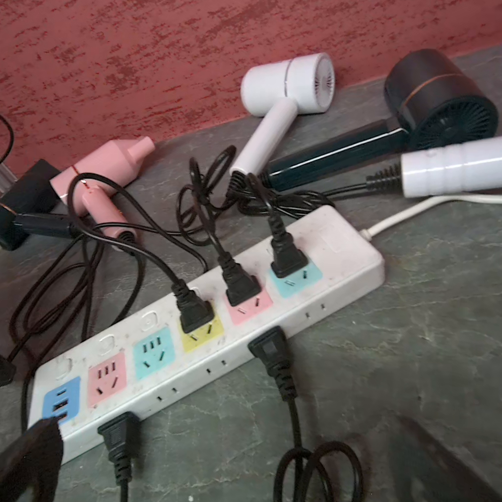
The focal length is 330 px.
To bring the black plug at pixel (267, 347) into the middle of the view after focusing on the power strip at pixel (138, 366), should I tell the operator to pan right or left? right
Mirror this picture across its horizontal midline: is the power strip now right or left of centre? left
